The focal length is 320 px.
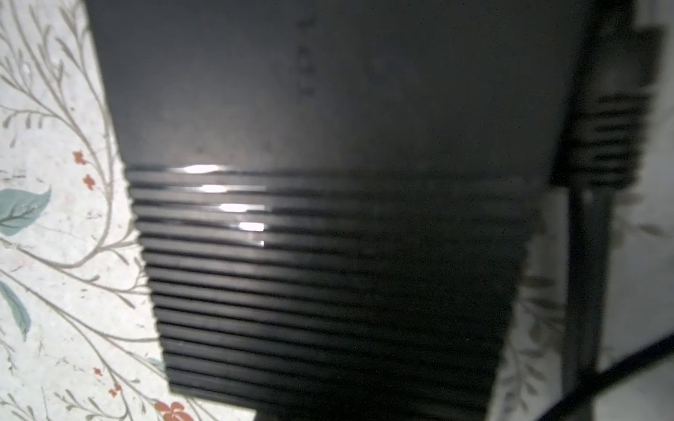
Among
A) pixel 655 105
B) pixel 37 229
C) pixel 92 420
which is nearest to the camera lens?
pixel 655 105

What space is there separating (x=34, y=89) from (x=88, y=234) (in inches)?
1.57

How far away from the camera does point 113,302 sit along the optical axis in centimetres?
9.8

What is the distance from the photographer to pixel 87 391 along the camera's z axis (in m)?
0.118

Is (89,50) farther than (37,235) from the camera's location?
No

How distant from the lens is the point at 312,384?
59 millimetres

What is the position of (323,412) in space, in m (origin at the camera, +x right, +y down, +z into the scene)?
(-0.003, 0.037, 0.061)

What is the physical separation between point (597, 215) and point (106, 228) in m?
0.120

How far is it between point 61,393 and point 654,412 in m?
0.200

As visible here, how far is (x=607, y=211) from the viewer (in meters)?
0.066

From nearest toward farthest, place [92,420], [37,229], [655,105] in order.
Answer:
[655,105]
[37,229]
[92,420]

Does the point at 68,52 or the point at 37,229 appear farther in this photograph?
the point at 37,229

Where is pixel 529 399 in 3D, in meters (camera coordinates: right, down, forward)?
(0.050, 0.047, 0.090)

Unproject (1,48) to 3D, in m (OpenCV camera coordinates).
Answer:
(-0.086, -0.039, 0.071)

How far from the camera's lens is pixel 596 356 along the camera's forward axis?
0.260ft

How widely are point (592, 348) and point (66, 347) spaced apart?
16.6 cm

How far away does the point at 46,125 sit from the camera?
0.078 m

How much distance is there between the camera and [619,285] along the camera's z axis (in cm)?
7.6

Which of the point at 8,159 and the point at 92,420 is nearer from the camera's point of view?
the point at 8,159

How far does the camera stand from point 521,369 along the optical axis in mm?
87

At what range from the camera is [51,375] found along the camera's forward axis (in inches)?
4.63

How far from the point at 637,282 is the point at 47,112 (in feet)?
0.479

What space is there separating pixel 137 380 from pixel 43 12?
11.3 centimetres
